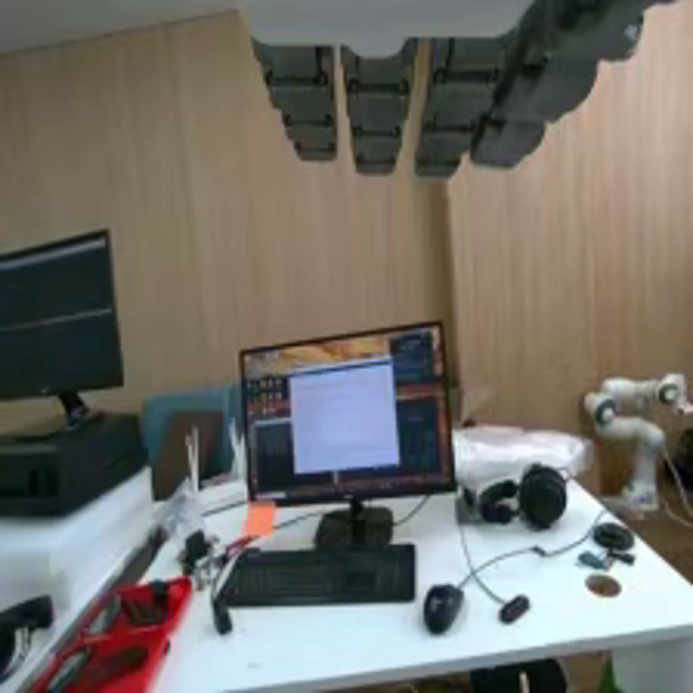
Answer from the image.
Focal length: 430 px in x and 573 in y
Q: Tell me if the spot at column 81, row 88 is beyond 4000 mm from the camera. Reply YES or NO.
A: NO
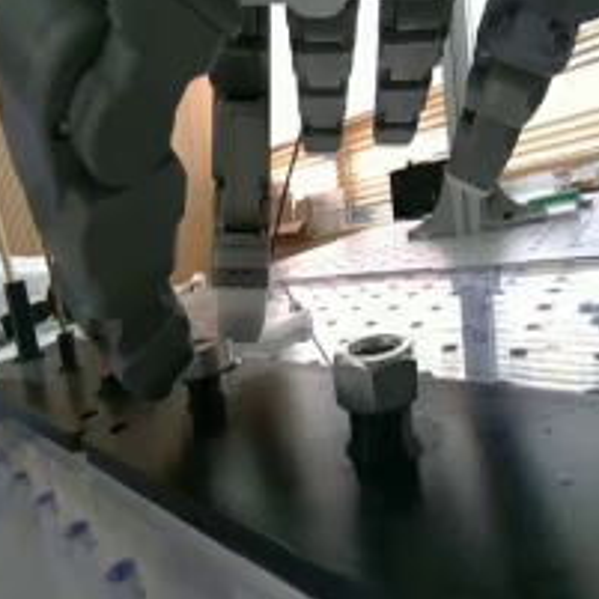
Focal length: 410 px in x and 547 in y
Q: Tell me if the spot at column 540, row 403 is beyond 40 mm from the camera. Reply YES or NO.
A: YES
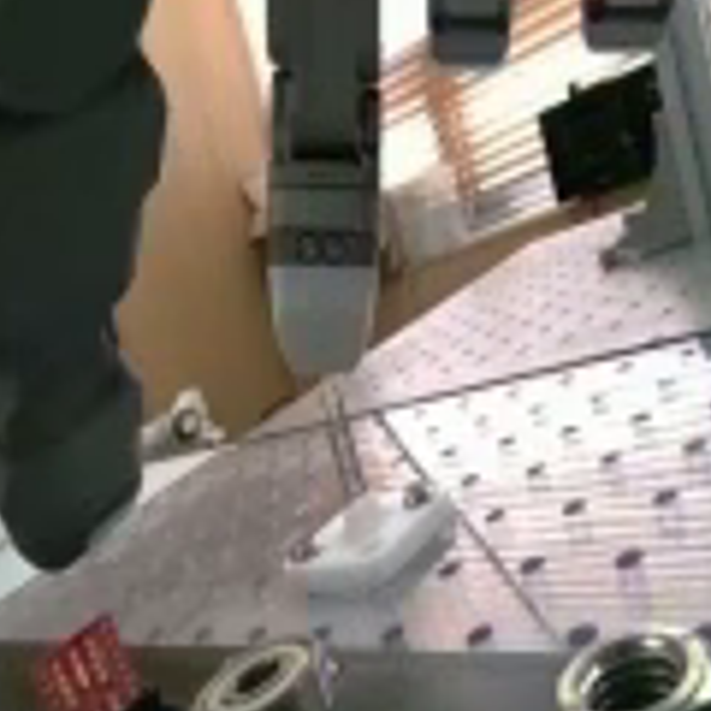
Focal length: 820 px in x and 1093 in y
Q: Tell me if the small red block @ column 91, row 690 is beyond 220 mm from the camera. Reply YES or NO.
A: NO
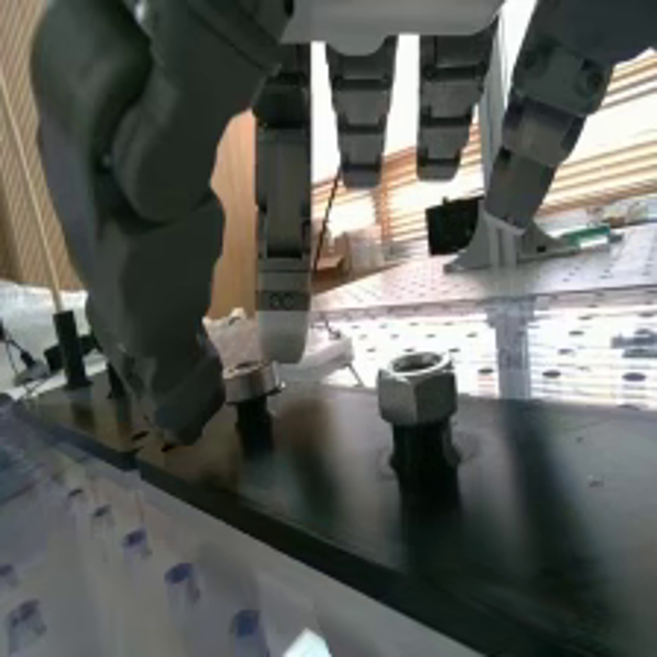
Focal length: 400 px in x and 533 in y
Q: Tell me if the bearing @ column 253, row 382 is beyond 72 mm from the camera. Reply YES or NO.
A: YES
